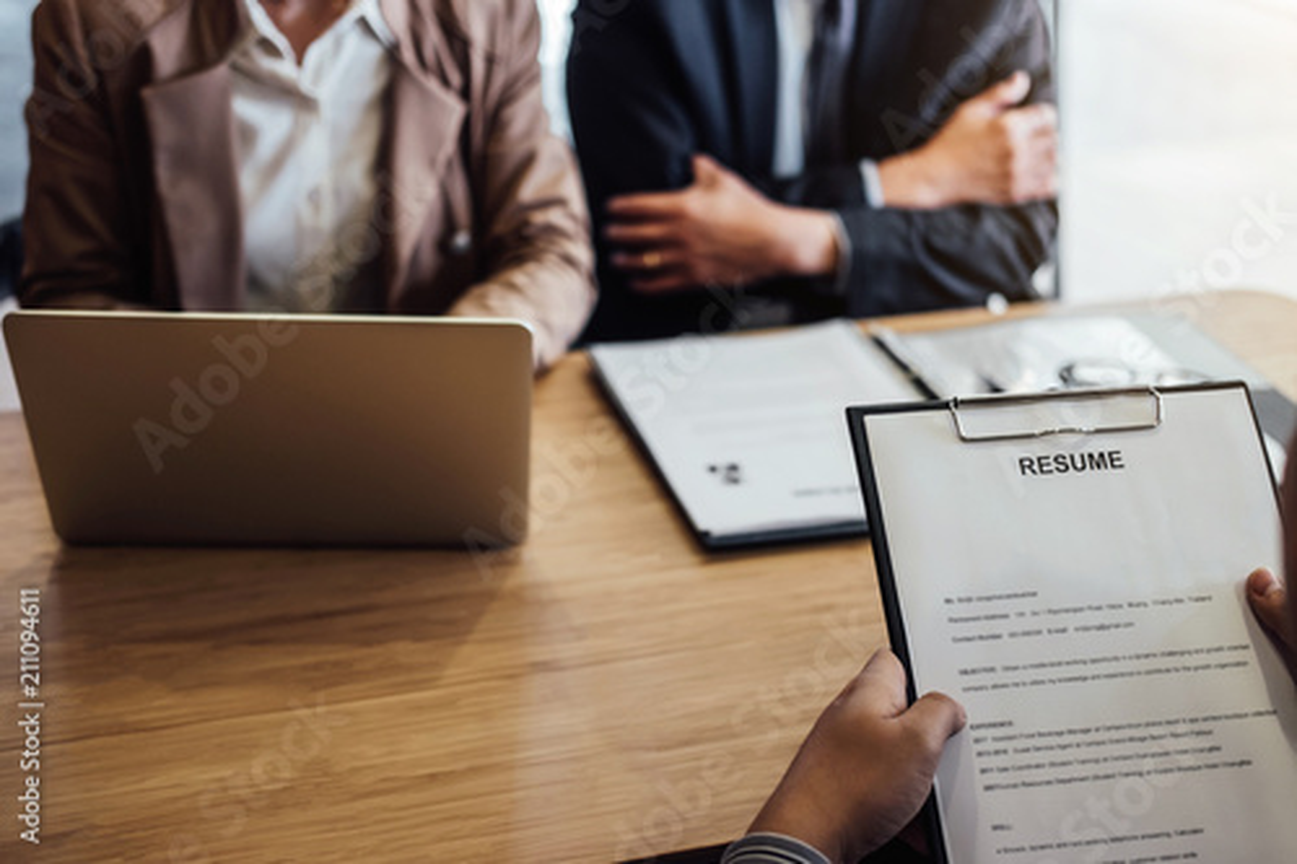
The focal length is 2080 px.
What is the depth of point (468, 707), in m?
1.117
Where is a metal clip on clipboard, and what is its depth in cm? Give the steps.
Pixel: (1057, 413)
Endpoints: (953, 419), (1160, 408)
Size in the image = sqrt((1160 - 953)^2 + (419 - 408)^2) = 207 px
Real size ≈ 11.0 cm
Depth = focal length * real size / size in the image = 2080 * 11.0 / 207 = 110.5 cm
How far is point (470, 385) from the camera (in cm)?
119.8
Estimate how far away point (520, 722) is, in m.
1.104
